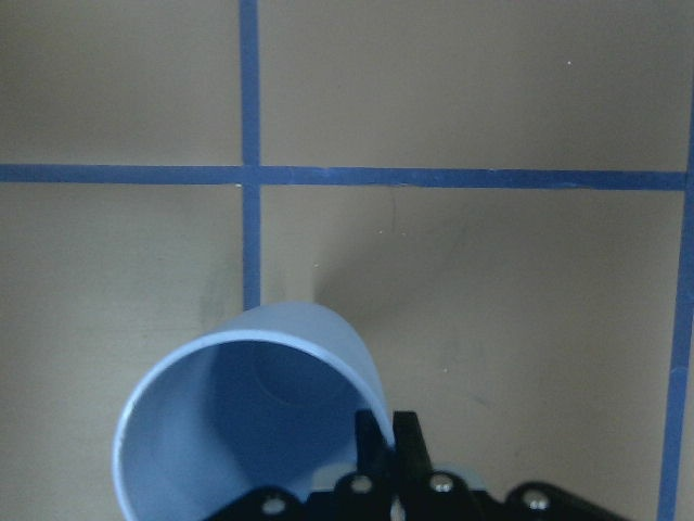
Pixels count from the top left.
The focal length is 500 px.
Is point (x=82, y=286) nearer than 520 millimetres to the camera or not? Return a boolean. True
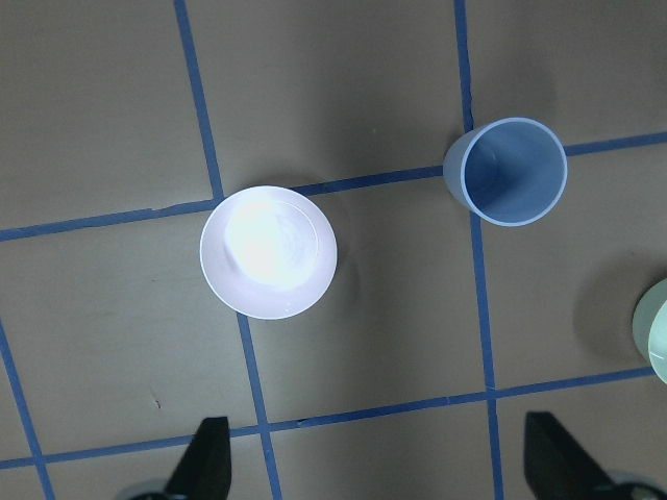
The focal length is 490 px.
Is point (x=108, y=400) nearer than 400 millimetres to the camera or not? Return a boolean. False
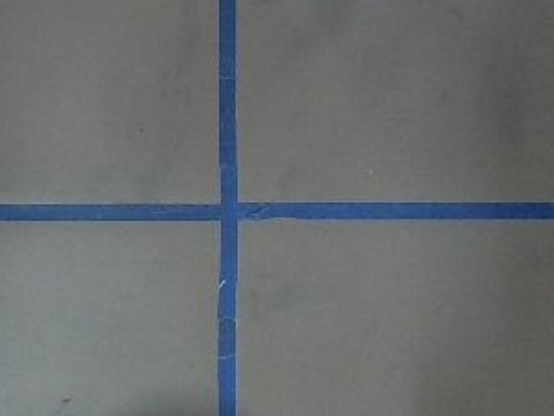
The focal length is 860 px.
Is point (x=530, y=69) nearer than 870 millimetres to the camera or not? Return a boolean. True
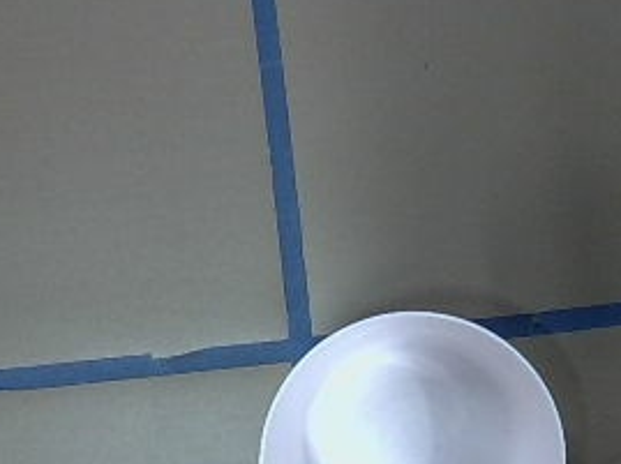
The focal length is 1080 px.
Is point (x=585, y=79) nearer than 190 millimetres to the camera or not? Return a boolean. False
